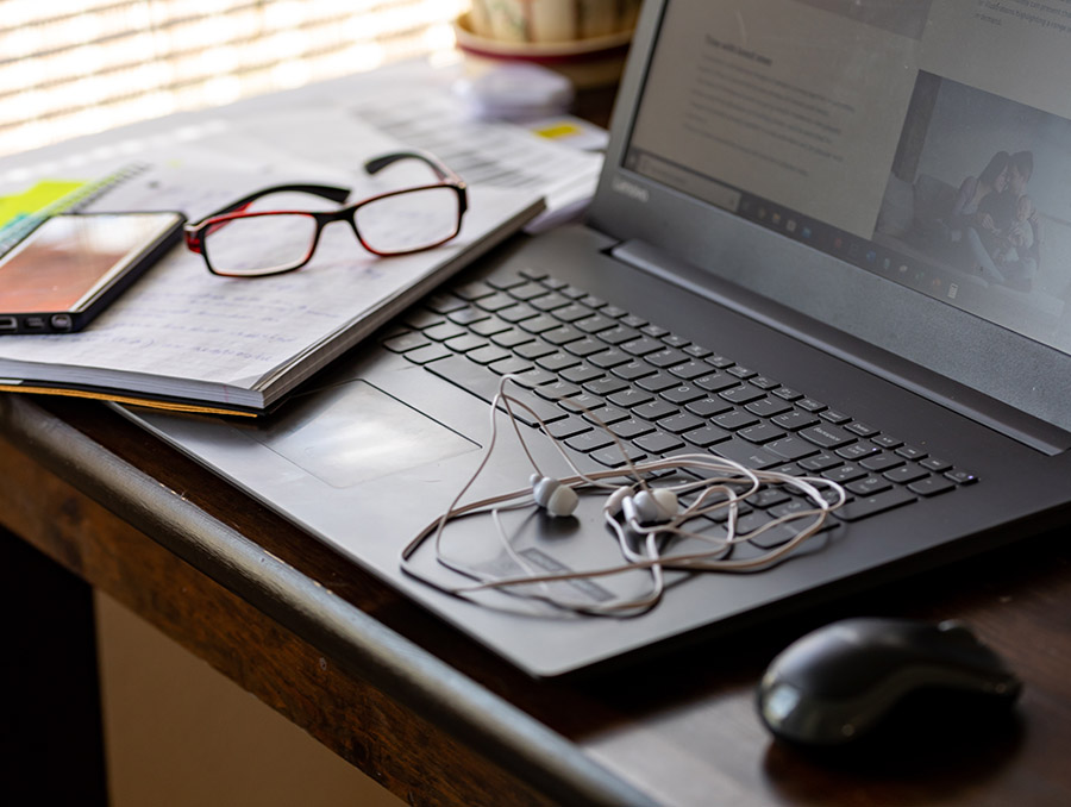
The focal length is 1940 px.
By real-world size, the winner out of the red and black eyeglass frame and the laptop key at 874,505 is the red and black eyeglass frame.
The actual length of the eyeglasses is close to 146 millimetres.
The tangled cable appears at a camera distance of 762 millimetres.
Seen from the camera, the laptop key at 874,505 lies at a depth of 772 millimetres.
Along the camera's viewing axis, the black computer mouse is 665 millimetres out.
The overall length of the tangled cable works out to 172 millimetres.
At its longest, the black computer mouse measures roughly 84 millimetres.
